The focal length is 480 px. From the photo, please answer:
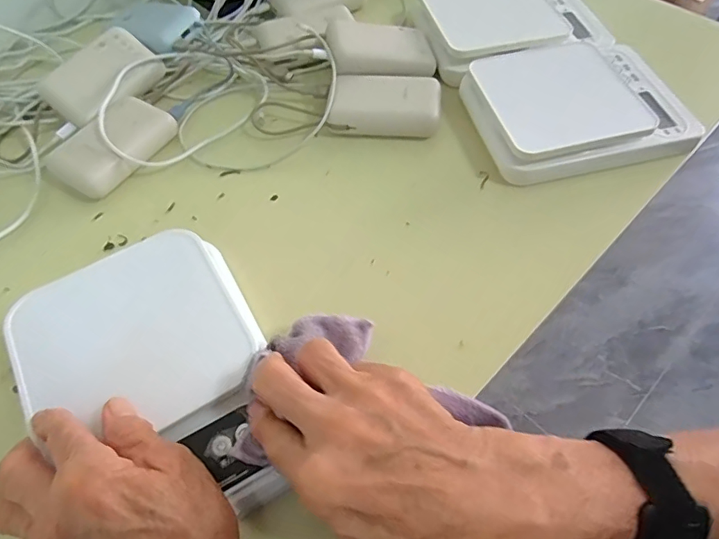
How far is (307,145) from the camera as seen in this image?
43.7 cm

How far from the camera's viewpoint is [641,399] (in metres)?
1.016

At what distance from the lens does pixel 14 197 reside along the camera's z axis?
0.417 meters

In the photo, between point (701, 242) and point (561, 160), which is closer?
point (561, 160)

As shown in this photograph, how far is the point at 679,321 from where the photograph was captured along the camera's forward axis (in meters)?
1.135

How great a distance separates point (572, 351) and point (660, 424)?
212 millimetres

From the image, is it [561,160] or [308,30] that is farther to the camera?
[308,30]

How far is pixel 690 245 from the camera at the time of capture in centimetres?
123.5

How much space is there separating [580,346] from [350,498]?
1.019 meters

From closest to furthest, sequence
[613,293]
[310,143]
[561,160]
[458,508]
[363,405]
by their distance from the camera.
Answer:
[458,508] < [363,405] < [561,160] < [310,143] < [613,293]

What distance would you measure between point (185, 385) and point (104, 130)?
0.251m

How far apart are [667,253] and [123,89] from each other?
1.274 m

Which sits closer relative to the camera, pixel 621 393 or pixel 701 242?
pixel 621 393

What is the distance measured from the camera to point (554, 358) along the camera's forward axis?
1.074 meters

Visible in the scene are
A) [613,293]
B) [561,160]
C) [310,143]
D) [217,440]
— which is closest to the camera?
[217,440]

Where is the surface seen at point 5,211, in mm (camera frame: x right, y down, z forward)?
(-302, -49, 412)

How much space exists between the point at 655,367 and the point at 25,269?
1160 millimetres

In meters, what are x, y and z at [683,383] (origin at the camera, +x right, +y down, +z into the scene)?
(0.696, 0.245, 1.037)

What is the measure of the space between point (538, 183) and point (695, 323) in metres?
0.986

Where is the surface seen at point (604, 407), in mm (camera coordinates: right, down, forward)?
(511, 287, 1008)

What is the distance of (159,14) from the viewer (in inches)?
19.63

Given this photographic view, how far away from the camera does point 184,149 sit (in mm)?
442

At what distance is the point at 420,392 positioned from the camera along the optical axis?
0.243 metres
